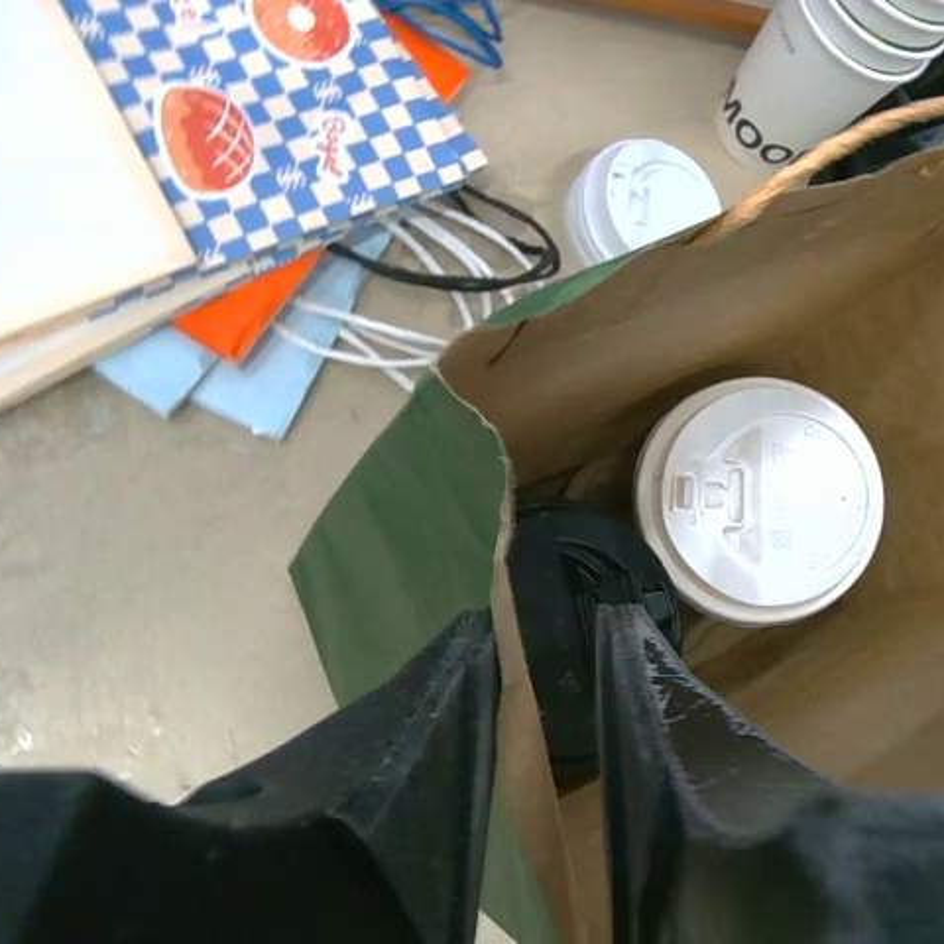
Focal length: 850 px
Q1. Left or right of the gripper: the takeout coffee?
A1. Right!

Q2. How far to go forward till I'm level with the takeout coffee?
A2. 11.0 cm more.

